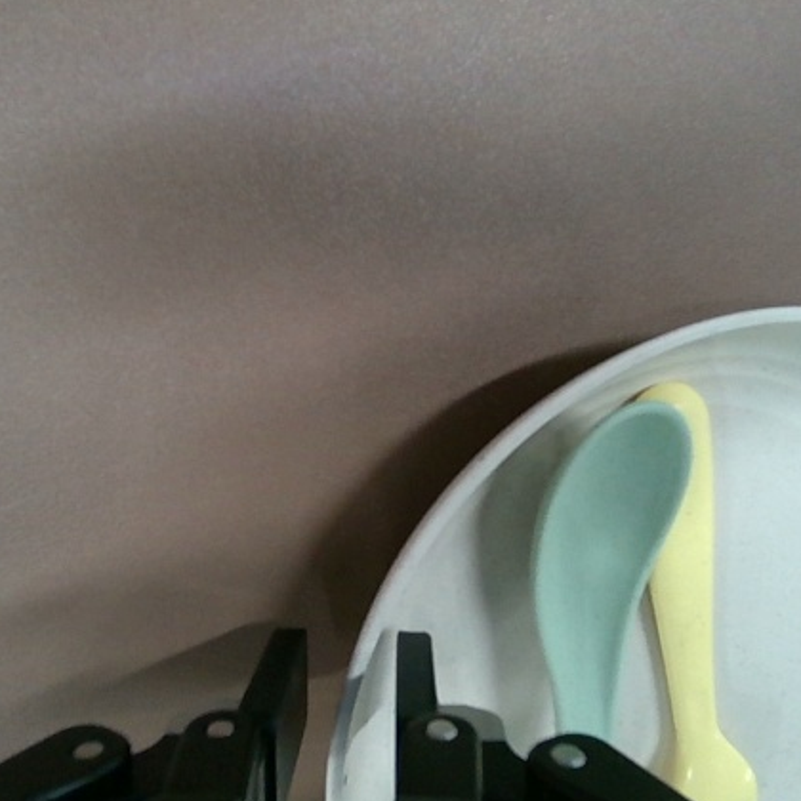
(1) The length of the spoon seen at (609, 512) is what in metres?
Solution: 0.070m
